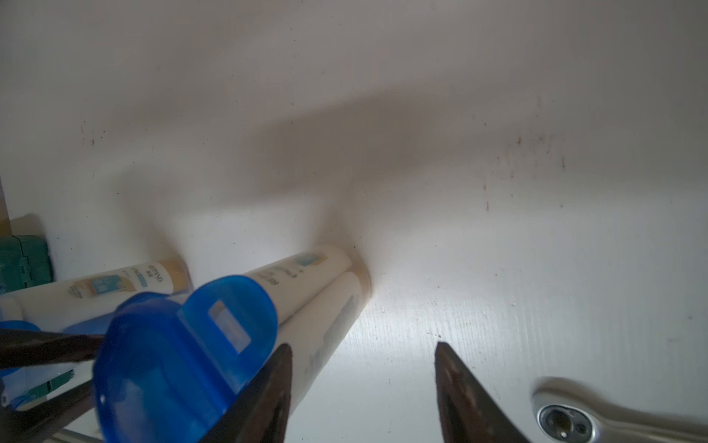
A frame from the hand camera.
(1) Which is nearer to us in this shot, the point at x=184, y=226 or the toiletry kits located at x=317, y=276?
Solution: toiletry kits located at x=317, y=276
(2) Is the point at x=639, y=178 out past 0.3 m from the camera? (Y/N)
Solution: N
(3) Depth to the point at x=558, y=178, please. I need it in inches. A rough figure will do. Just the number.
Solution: 7
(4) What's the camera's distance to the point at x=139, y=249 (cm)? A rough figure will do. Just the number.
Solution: 32
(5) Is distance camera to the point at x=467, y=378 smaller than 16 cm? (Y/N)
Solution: Y
